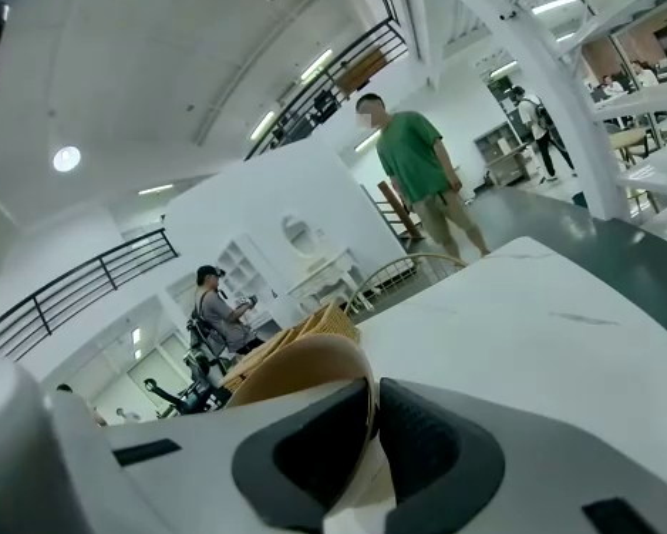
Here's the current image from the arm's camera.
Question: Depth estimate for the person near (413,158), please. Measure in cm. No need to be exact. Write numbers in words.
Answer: one hundred thirty-four centimetres

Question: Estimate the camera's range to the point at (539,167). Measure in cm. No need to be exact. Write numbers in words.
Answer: two hundred seventy-eight centimetres

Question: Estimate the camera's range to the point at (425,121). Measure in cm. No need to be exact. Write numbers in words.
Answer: one hundred twenty-four centimetres

